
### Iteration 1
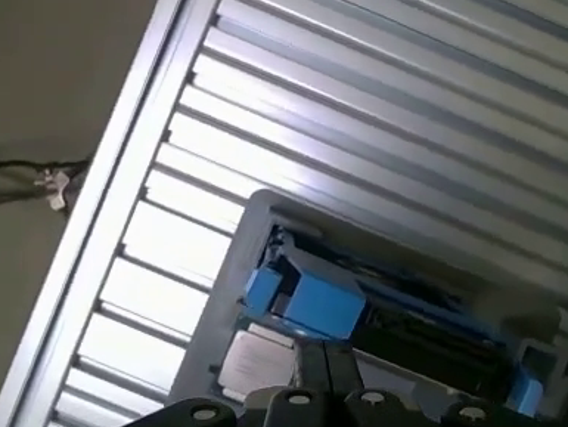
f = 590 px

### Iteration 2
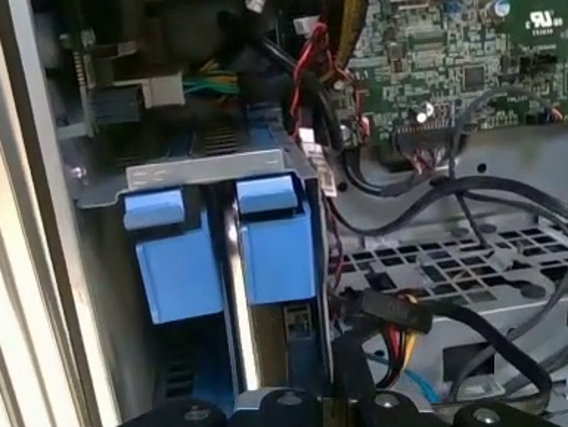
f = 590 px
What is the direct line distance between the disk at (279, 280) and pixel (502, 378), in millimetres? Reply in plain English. It comes to 141 millimetres.
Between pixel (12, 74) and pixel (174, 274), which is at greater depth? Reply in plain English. My answer is pixel (174, 274).
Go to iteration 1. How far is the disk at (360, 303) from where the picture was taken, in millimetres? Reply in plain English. The depth is 219 millimetres.
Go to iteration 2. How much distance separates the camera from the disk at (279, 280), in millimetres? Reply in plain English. It's about 177 millimetres away.
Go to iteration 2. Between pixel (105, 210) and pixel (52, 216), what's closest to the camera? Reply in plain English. Pixel (52, 216) is in front.
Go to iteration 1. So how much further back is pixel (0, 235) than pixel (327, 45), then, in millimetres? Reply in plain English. Pixel (0, 235) is farther by 791 millimetres.
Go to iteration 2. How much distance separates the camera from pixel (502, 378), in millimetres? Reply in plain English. It's roughly 261 millimetres from the lens.
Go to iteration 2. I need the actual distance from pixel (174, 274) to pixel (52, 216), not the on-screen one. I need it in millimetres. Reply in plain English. The distance is about 39 millimetres.
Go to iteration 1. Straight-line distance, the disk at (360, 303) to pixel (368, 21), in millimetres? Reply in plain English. Around 215 millimetres, point to point.
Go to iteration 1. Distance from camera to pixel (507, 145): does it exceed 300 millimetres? yes
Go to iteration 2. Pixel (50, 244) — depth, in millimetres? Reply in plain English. Around 153 millimetres.
